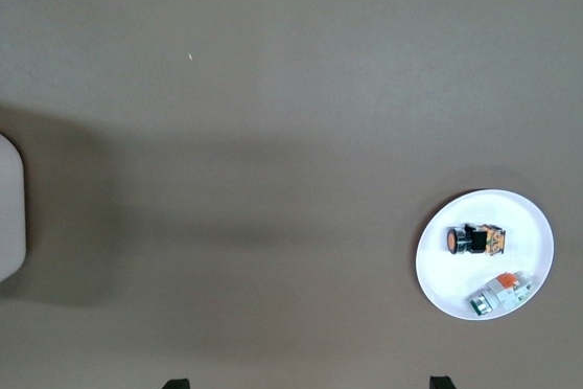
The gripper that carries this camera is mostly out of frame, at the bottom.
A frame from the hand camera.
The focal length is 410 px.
The gap from the gripper tips to the white plate @ (455, 276) is around 43.1 centimetres.
